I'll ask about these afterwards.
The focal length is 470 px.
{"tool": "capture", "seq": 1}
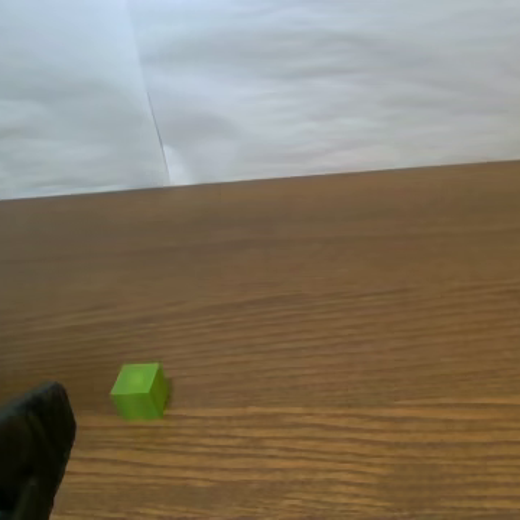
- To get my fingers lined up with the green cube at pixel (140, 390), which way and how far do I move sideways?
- Should be 11.4 centimeters to the left.
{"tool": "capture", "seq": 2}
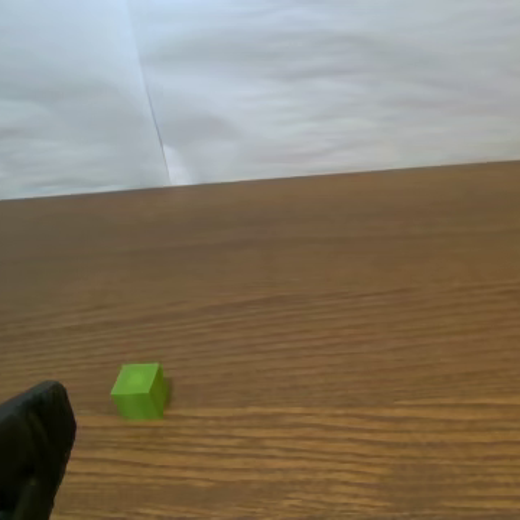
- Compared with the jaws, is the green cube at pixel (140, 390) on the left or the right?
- That's left.
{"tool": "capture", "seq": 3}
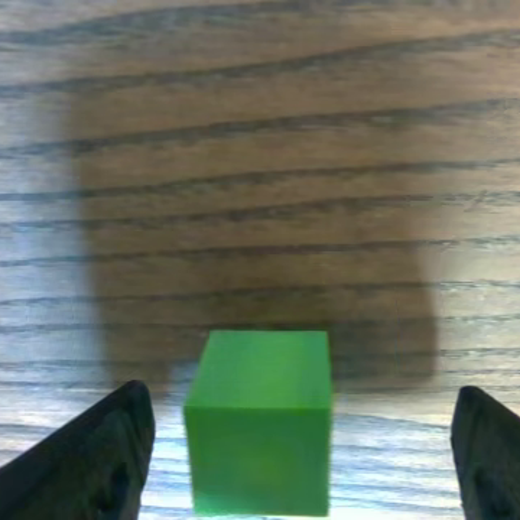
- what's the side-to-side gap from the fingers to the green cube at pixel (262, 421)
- 0.7 centimeters to the left to line up with the green cube at pixel (262, 421).
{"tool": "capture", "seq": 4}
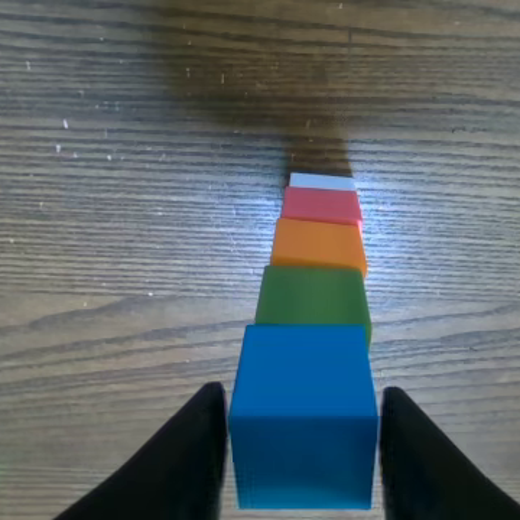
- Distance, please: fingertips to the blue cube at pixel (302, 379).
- I'd put it at 1.5 centimeters.
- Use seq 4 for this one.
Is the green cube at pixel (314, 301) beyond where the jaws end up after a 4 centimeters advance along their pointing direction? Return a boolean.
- False
